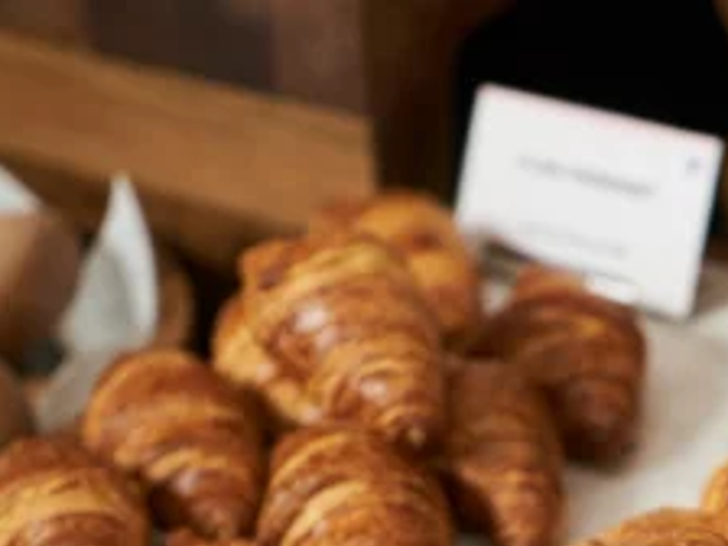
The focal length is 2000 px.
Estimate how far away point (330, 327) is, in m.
1.23
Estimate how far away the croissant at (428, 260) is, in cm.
140.9
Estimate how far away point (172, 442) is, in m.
1.22
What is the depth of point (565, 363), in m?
1.32
